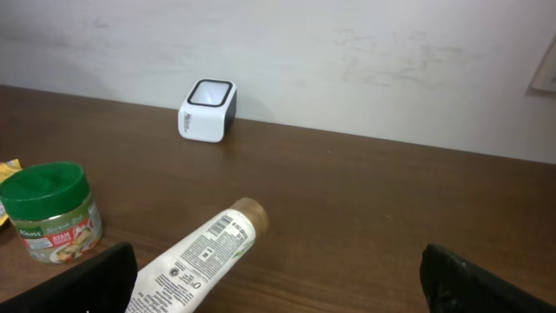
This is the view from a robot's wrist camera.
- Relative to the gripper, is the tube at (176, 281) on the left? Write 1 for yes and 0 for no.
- 1
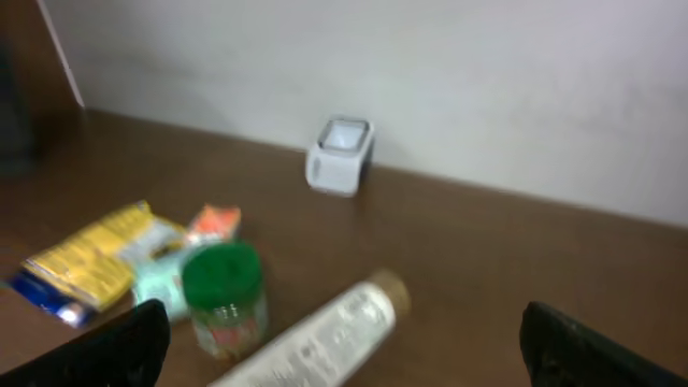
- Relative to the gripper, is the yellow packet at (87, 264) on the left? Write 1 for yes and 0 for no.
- 1
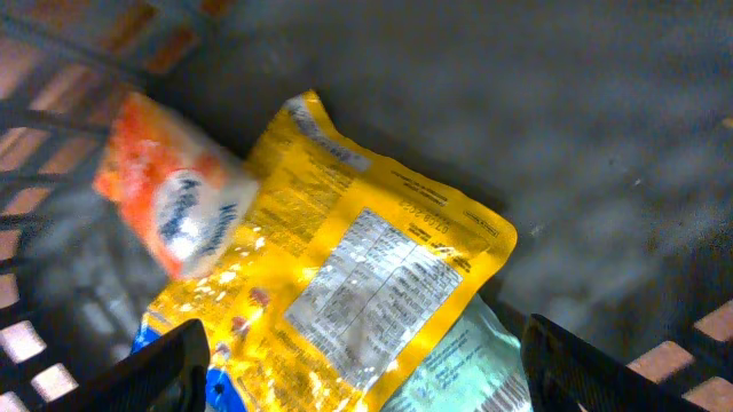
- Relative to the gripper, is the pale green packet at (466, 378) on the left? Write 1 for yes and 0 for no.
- 0
